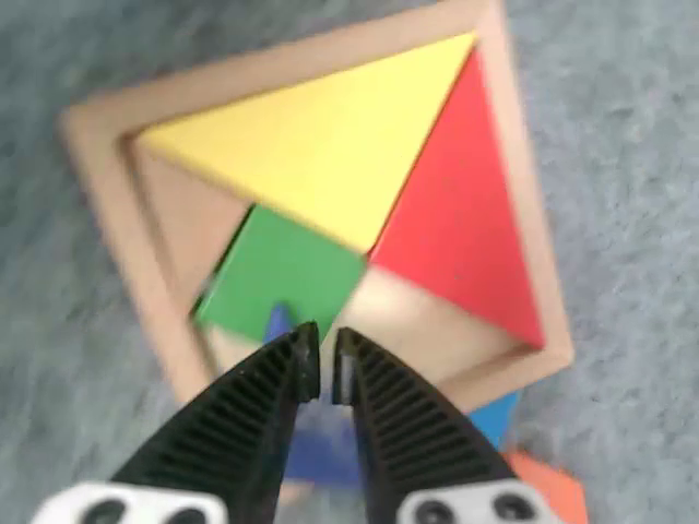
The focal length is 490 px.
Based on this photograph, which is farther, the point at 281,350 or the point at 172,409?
the point at 172,409

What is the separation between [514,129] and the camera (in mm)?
152

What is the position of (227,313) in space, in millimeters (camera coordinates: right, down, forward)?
(-37, 14, 136)

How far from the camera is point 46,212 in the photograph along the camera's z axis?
0.130 meters

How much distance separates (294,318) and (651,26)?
0.510ft

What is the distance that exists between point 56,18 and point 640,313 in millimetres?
208

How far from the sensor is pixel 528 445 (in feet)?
0.586

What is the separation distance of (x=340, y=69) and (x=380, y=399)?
0.089 meters

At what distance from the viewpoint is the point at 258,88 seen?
0.428ft

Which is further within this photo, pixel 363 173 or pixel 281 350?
pixel 363 173

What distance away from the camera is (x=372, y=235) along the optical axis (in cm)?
14.4

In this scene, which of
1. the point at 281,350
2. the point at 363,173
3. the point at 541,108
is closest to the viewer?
the point at 281,350

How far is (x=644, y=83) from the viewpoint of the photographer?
0.171m

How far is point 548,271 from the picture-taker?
16.2 centimetres

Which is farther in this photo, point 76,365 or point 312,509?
point 312,509

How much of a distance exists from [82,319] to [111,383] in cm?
2.0

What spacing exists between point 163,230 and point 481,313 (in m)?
0.098

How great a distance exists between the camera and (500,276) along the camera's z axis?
0.516 feet

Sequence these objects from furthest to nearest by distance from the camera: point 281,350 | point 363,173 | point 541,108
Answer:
point 541,108, point 363,173, point 281,350

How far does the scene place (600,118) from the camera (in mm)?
169

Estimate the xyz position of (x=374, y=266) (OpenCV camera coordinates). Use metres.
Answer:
(0.004, 0.001, 0.148)

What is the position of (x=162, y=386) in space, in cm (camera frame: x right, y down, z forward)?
(-5.7, 3.6, 14.3)

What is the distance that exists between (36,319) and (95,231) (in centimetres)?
2.8
